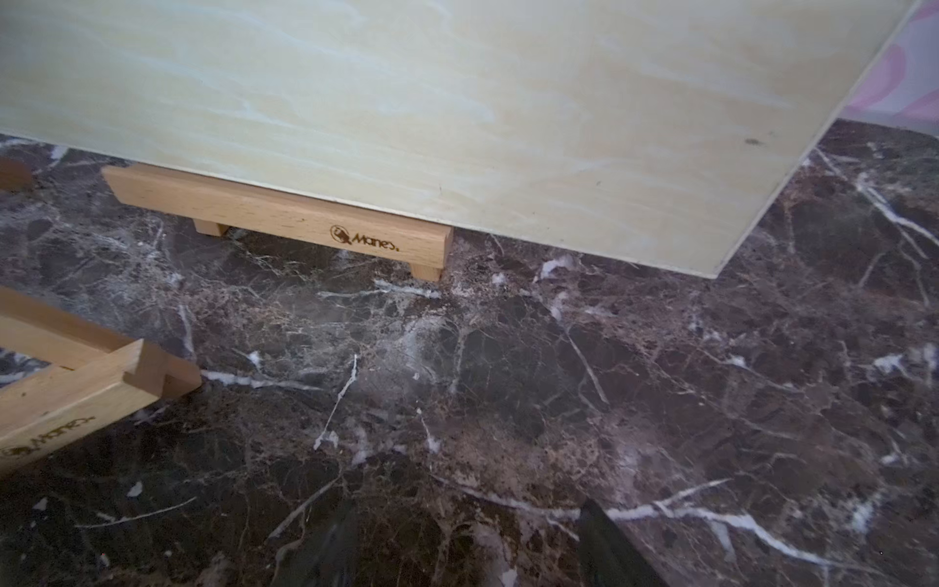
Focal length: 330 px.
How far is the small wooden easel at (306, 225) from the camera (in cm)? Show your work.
True size ≈ 19.0 cm
Edge pixels: (109, 184), (446, 254)
Size in pixels = √((446 − 109)² + (254 − 184)²) = 344 px
Distance from the camera = focal length × true size / size in pixels = 330 × 19.0 / 344 = 18.2 cm
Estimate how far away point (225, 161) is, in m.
0.180
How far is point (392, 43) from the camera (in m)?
0.131
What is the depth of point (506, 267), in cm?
22.8
